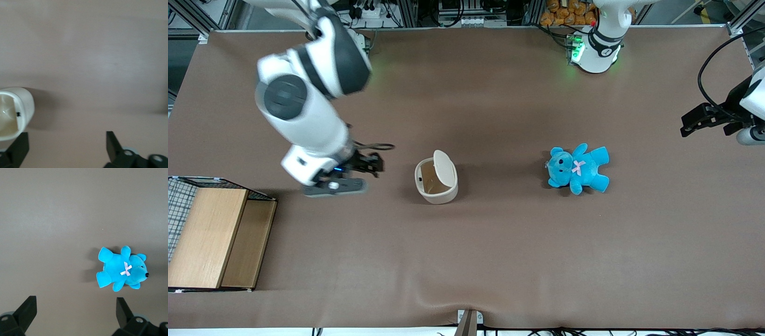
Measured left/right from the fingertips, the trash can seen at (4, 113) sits 22cm to the left.
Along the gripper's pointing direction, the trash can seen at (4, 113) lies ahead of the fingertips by 26cm.
